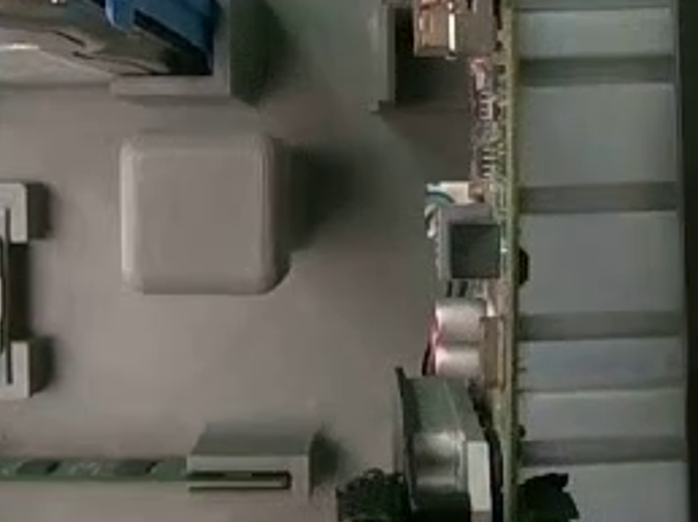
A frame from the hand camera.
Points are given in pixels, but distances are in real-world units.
Say how far the spot at (190, 120) is from the spot at (215, 52).
42 millimetres.
Could you work out the distance between the spot at (14, 274) and the grey holder @ (201, 347)?
61 millimetres.
Based on this photo, what's the distance between the spot at (328, 31) and the spot at (585, 279)?
111 millimetres.
